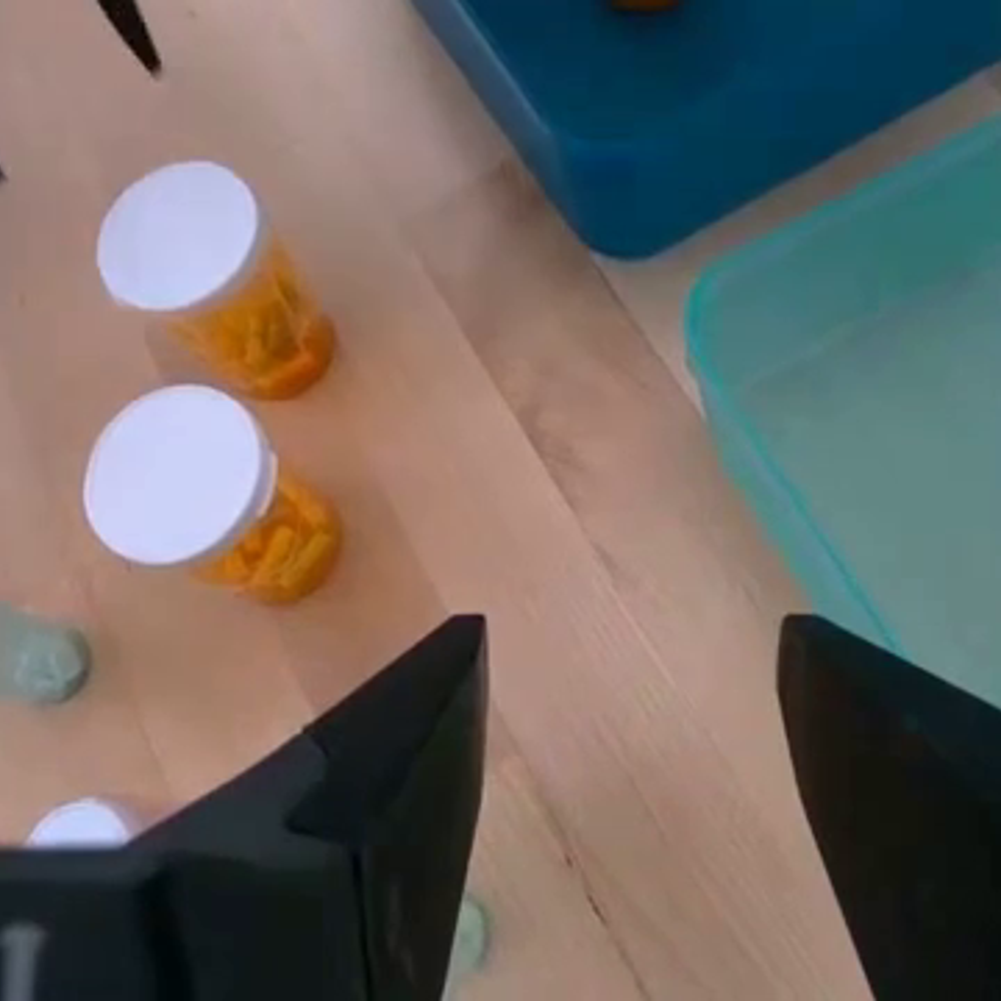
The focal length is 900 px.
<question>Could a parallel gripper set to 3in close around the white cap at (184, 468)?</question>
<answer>yes</answer>
